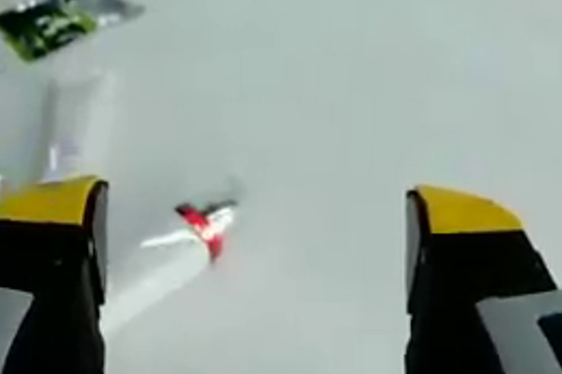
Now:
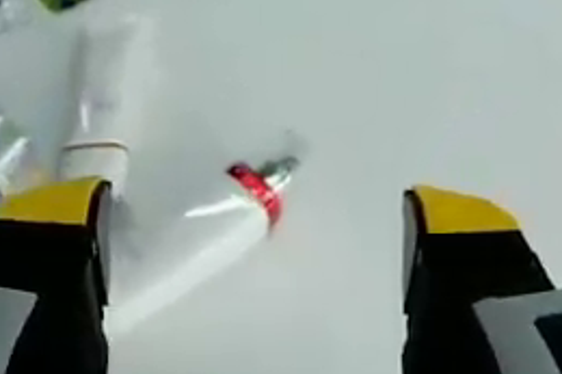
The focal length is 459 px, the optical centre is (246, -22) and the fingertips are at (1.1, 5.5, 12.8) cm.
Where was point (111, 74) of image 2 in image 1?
[78, 121]
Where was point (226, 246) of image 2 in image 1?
[170, 276]
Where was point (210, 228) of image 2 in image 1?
[159, 258]
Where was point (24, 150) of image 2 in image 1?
[0, 185]
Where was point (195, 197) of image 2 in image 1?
[151, 229]
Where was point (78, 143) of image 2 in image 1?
[48, 181]
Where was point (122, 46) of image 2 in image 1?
[89, 97]
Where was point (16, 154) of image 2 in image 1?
out of view
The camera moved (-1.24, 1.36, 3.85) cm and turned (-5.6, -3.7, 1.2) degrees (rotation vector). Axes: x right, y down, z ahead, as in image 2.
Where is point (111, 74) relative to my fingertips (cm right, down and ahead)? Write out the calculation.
Match in image 1: (78, 121)
Lens distortion: too large to triangulate
Estimated depth ≈ 31.3 cm
Right of the camera ≈ -9.6 cm
Down from the camera ≈ 6.8 cm
Offset = (right, down, depth) − fingertips = (-9.6, 6.8, 31.3) − (1.1, 5.5, 12.8) = (-10.7, 1.3, 18.5) cm
Is that point where the fingertips would close? no
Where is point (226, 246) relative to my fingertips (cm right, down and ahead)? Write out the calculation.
Match in image 1: (170, 276)
Lens distortion: too large to triangulate
Estimated depth ≈ 20.5 cm
Right of the camera ≈ -1.0 cm
Down from the camera ≈ 13.7 cm
Offset = (right, down, depth) − fingertips = (-1.0, 13.7, 20.5) − (1.1, 5.5, 12.8) = (-2.1, 8.2, 7.7) cm
Is that point where the fingertips would close? no
